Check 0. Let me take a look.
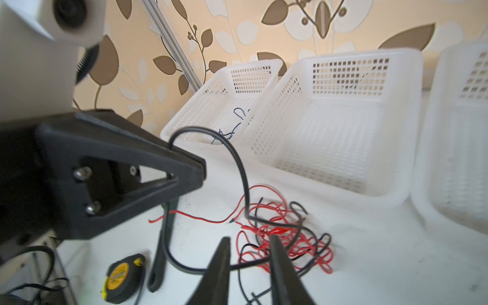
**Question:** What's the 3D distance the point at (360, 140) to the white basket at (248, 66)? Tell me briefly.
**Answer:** ~404 millimeters

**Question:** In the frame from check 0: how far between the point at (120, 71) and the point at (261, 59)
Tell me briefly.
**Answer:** approx 501 millimeters

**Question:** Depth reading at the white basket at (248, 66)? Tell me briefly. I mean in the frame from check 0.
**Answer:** 579 millimeters from the camera.

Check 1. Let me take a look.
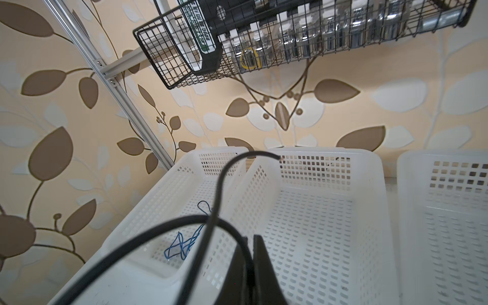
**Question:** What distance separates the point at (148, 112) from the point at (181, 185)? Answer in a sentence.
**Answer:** I get 314 millimeters.

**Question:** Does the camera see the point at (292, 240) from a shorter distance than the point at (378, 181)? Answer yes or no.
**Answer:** No.

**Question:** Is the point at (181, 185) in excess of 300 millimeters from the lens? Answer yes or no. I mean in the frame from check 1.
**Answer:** Yes.

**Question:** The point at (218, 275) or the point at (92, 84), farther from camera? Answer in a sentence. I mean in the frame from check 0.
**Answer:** The point at (92, 84) is the farther one.

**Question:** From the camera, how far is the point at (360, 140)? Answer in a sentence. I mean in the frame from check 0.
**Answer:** I'd estimate 366 millimeters.

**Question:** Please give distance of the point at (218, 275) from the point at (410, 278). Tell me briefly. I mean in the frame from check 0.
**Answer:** Around 292 millimeters.

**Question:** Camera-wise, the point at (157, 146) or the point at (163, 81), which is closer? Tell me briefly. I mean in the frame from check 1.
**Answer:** Should be the point at (163, 81).

